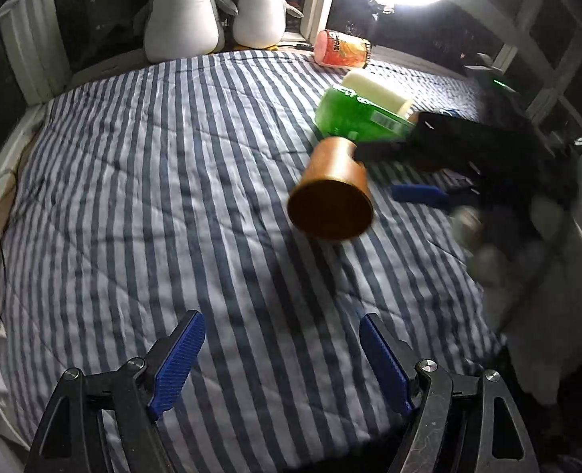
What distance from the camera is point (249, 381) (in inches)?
6.57

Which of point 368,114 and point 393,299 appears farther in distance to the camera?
point 368,114

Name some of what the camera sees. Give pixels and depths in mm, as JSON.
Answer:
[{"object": "red-orange can", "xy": [342, 47], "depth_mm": 365}, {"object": "orange-brown cup", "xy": [331, 192], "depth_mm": 229}]

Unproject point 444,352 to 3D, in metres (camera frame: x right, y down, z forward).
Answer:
(0.160, 0.117, 0.199)

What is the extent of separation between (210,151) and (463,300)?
1.118ft

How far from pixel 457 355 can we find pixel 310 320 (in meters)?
0.176

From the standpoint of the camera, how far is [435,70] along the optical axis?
0.630 metres

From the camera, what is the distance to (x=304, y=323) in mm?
194

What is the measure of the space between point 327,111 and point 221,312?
9.85 inches

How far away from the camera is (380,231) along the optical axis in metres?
0.247

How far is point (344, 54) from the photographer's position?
37.6cm

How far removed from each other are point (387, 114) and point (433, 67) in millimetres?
728

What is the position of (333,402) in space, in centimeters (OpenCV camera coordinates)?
(3.7, 13.7, 16.9)

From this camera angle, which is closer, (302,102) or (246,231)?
(246,231)

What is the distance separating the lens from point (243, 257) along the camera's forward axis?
0.211 metres

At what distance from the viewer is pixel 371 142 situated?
0.547ft

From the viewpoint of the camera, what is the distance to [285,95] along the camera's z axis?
341 millimetres

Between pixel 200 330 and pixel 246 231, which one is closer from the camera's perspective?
pixel 200 330
